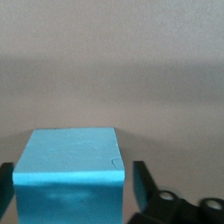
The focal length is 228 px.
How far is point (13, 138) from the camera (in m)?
0.181
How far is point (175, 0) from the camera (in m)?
0.161
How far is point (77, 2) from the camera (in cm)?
16.1
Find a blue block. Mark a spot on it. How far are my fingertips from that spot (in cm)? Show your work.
Where the fingertips would meet: at (74, 166), depth ≈ 16.4 cm
Blue block: at (69, 177), depth ≈ 12.2 cm
Ahead = object depth - fingertip depth = 12.2 - 16.4 = -4.2 cm
Right of the fingertips ≈ 0.0 cm
Down from the fingertips ≈ -1.0 cm
Distance = sqrt(ahead^2 + right^2 + down^2) = sqrt((-4.2)^2 + 0.0^2 + (-1.0)^2) = 4.3 cm
